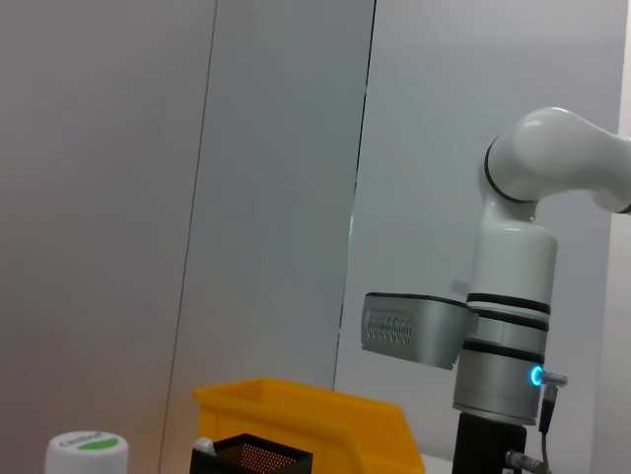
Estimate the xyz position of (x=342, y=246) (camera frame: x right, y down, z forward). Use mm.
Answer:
(57, 12, 1015)

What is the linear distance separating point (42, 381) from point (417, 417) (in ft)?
1.99

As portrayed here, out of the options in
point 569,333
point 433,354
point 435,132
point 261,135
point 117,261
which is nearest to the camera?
point 433,354

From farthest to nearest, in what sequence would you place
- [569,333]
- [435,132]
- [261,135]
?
1. [435,132]
2. [569,333]
3. [261,135]

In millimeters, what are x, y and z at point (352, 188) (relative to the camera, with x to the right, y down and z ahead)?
(75, -89, 1031)

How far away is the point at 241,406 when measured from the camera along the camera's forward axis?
0.60 metres

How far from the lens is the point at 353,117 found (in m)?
1.01

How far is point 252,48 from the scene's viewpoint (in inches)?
30.02

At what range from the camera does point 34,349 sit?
1.743 ft

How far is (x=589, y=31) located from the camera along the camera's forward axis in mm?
906

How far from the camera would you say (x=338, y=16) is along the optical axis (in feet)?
3.11

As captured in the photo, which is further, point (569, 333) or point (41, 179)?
point (569, 333)

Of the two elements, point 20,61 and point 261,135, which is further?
point 261,135

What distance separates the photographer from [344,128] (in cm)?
99.0

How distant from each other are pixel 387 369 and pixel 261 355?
0.835 ft

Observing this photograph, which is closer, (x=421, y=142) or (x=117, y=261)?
(x=117, y=261)

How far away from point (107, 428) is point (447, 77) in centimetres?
73.2

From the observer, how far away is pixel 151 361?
25.71 inches

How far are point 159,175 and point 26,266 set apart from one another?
0.17m

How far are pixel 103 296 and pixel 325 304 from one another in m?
0.46

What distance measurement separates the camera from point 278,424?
0.58m

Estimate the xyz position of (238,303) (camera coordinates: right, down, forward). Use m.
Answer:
(-0.092, 0.083, 0.776)

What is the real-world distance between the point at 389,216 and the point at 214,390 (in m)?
0.48
